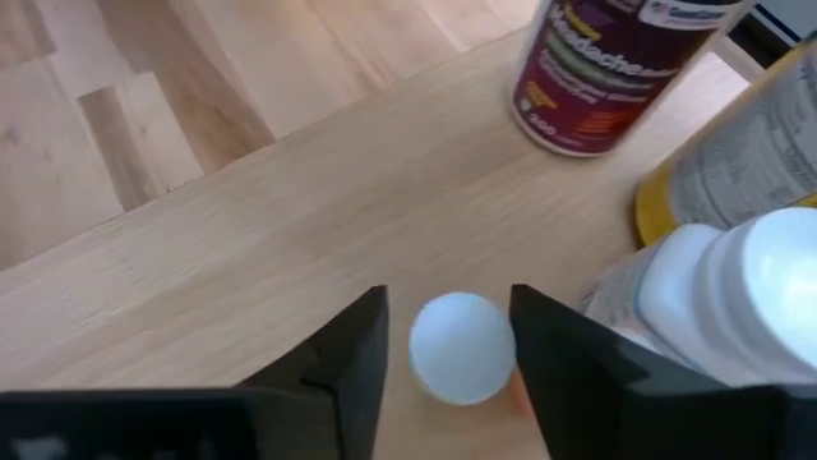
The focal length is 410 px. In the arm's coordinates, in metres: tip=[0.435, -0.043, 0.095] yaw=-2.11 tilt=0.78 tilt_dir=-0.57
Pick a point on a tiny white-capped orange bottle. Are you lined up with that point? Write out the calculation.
Tiny white-capped orange bottle: at (461, 348)
Where the gripper would land if lowered straight down: (456, 301)
Error right in the image: about 0.000 m
Error up in the image: about -0.013 m
Image right, in the arm's axes = (cos(yaw), sin(yaw)) = (cos(-2.11), sin(-2.11)) = (-0.513, -0.858)
Image up, in the arm's axes = (-sin(yaw), cos(yaw)) = (0.858, -0.513)
Move = error right * image right + error up * image up = 0.000 * (-0.513, -0.858) + (-0.013) * (0.858, -0.513) = (-0.011, 0.007) m
Target = tip + move = (0.435, -0.043) + (-0.011, 0.007) = (0.424, -0.036) m
Distance to move = sqrt((-0.011)^2 + 0.007^2) = 0.013 m
Lined up (within 0.02 m)? 0.013 < 0.02, so yes
